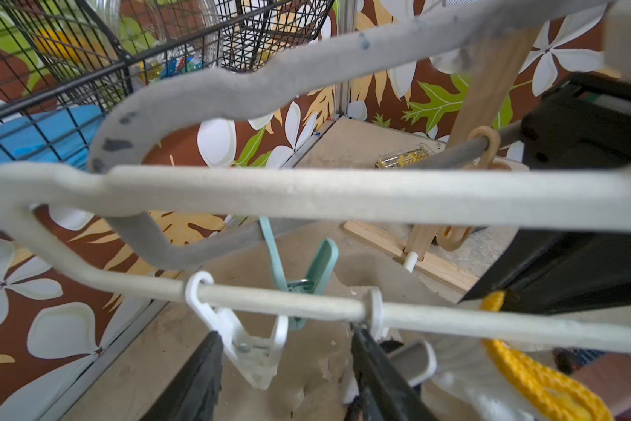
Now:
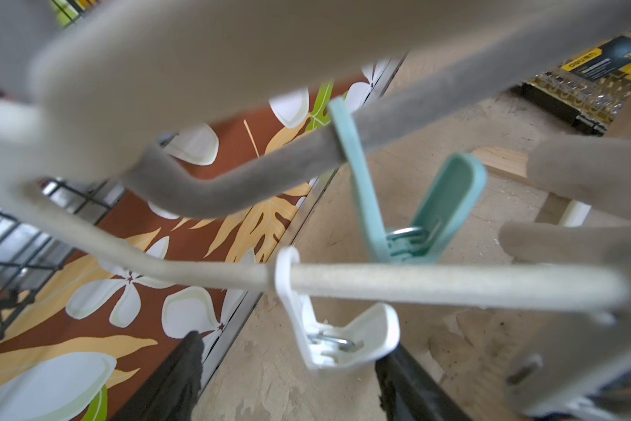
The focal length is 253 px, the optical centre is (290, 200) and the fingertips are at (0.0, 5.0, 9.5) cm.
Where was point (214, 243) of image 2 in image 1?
[112, 261]
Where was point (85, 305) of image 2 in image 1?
out of view
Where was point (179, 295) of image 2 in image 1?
[57, 310]
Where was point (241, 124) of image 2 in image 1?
[166, 157]
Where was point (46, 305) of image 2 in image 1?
out of view
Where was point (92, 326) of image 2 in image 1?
out of view
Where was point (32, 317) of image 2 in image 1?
out of view
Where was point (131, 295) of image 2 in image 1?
out of view
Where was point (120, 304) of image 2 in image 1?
out of view
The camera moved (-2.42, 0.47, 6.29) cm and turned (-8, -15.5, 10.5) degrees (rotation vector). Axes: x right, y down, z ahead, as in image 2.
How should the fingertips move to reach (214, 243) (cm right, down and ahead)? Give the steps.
Match in image 1: (112, 261)
Lens distortion: small
Without the rotation = (112, 261) rotated by (8, 15.5, -10.5) degrees = (211, 240)
Parallax in x = 211 − 214 = -3 px, too small to triangulate
Depth by eye ≈ 32.6 cm
Right of the camera ≈ -9.9 cm
Down from the camera ≈ 5.2 cm
From the fingertips = (right, down, depth) − fingertips = (-9.9, 5.2, 32.6) − (0.0, 5.0, 9.5) = (-9.9, 0.2, 23.1) cm
Is that point where the fingertips would close? no
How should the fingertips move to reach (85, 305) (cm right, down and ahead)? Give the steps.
Match in image 1: out of view, so can't triangulate
Depth by eye ≈ 23.3 cm
Right of the camera ≈ -18.9 cm
Down from the camera ≈ 9.0 cm
From the fingertips = (right, down, depth) − fingertips = (-18.9, 9.0, 23.3) − (0.0, 5.0, 9.5) = (-18.9, 4.0, 13.8) cm
Is that point where the fingertips would close? no
